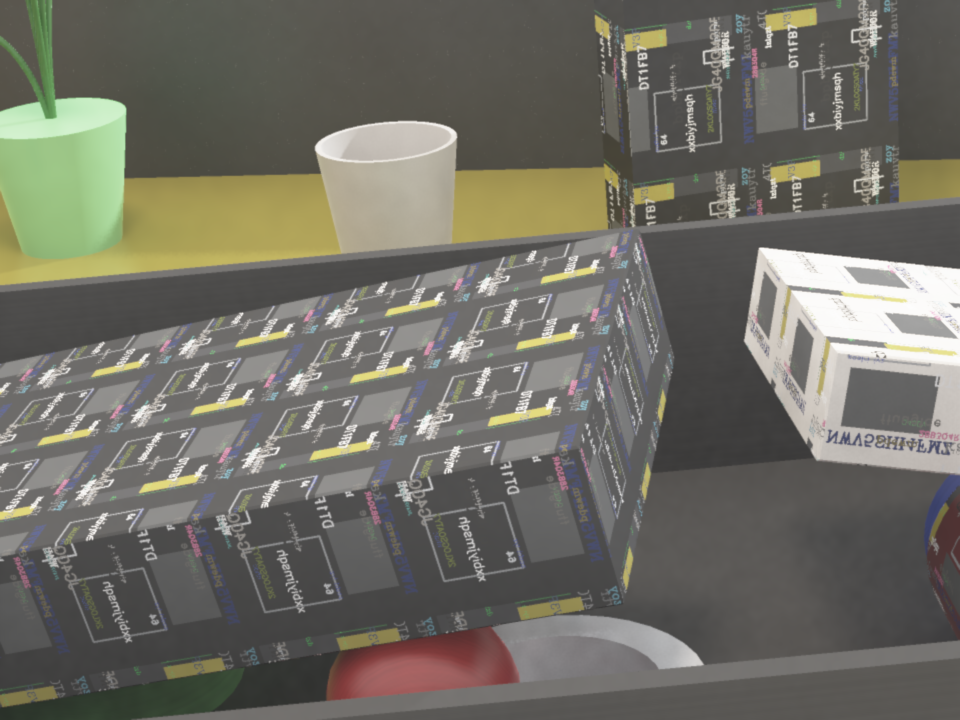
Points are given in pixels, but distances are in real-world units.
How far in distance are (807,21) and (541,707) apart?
0.725 meters

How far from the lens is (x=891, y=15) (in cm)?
126.6

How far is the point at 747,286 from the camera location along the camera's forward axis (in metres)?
0.986

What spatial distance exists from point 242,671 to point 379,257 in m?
0.202

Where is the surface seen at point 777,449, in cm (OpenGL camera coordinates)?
(13.7, -4.1, -101.6)

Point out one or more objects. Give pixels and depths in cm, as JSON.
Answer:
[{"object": "cup", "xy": [390, 187], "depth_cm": 121.8}]

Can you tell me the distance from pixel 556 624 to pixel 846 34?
1.777ft

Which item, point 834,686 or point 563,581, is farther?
point 563,581

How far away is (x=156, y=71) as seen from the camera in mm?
1514

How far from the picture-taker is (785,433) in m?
1.013

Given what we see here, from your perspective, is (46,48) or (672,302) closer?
(672,302)

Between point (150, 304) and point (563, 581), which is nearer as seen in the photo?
point (563, 581)

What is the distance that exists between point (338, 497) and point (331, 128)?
0.841 metres

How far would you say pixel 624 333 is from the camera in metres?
0.775

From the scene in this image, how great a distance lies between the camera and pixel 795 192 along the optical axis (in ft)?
4.229

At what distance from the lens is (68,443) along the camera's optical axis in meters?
0.800

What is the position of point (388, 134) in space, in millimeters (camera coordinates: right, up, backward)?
(-53, 131, -1284)

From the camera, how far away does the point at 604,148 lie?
1308 millimetres
